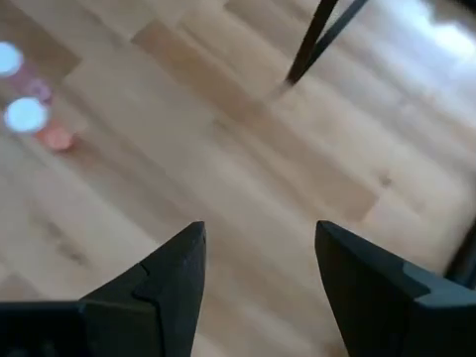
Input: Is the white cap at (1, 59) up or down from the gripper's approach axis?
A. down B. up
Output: B. up
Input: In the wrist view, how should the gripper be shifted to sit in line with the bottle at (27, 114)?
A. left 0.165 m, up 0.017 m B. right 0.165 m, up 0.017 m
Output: A. left 0.165 m, up 0.017 m
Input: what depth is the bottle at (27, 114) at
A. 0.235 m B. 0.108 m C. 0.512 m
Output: A. 0.235 m
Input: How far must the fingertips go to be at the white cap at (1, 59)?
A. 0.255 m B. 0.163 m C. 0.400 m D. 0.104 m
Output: A. 0.255 m
